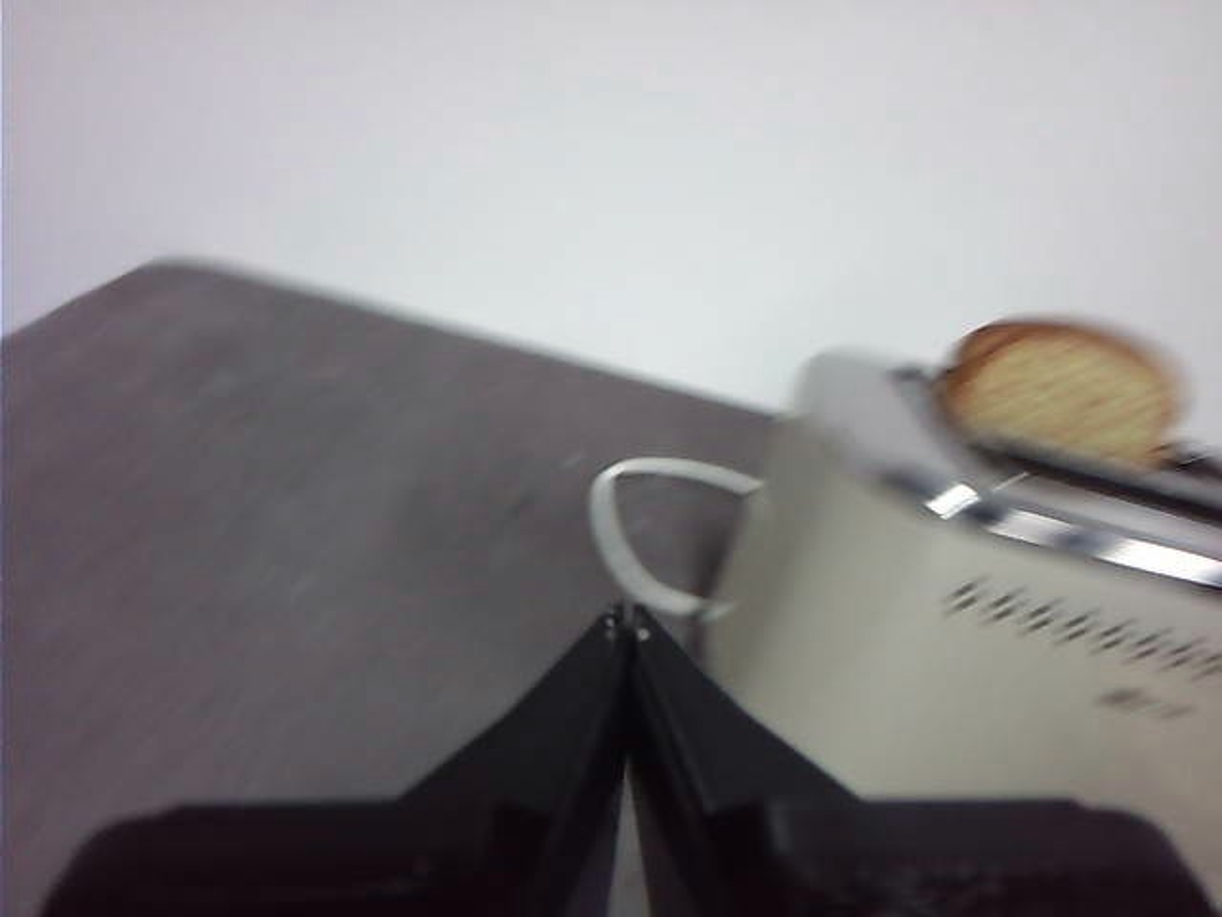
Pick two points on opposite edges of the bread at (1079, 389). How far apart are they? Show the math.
Physical size ≈ 9.5 cm
Edges: (954, 367), (1177, 407)
Size in the image = sqrt((1177 - 954)^2 + (407 - 367)^2) = 227 px
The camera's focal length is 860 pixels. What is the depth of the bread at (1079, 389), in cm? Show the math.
Distance = focal length * physical size / size in the image = 860 * 9.5 / 227 = 36.0 cm
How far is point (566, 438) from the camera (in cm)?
63.9
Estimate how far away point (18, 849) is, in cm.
27.6
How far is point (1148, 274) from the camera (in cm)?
76.1
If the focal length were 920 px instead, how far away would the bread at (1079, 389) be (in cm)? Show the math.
Distance = focal length * physical size / size in the image = 920 * 9.5 / 227 = 38.5 cm
